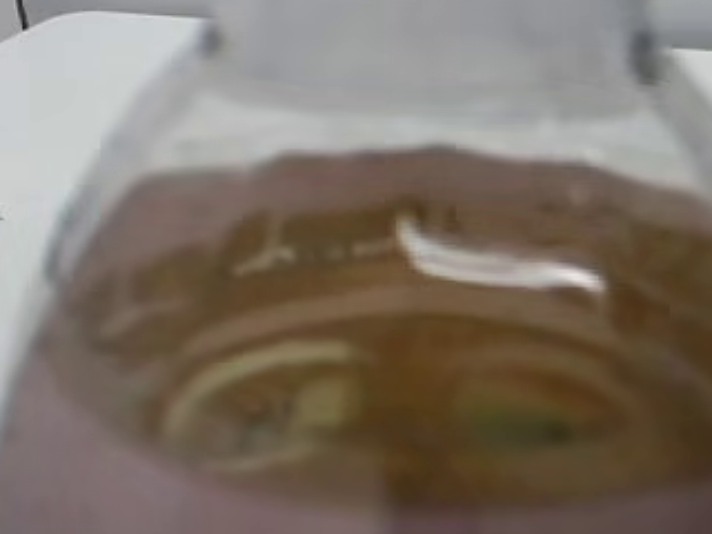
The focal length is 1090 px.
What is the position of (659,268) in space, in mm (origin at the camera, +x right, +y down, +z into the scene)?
(115, 0, 410)

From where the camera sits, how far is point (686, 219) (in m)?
0.44

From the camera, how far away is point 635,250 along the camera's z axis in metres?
0.42

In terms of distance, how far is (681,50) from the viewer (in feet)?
2.05

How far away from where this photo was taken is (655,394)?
34.0 cm

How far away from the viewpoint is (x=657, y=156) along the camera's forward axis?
1.599 ft

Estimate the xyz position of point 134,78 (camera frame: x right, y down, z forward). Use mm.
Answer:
(-123, -105, 617)

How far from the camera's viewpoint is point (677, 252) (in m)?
0.42

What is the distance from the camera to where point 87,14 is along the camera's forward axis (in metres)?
0.73

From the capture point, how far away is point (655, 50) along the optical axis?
24.23 inches

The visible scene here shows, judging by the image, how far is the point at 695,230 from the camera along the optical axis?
432 mm
